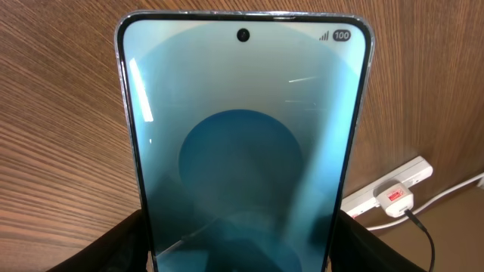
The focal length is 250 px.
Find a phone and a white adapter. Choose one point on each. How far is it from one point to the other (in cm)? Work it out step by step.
Phone: pixel (244, 80), depth ≈ 7.1 cm
White adapter: pixel (394, 196), depth ≈ 38.6 cm
Gap in the image plane ≈ 26.5 cm
Depth gap = 38.6 - 7.1 = 31.5 cm
Distance = √(gap in the image plane² + depth gap²) = √(26.5² + 31.5²) = 41.2 cm
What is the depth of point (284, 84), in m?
0.070
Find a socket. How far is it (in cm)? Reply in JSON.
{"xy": [416, 170], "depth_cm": 40.2}
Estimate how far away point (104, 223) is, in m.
0.272
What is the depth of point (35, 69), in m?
0.148
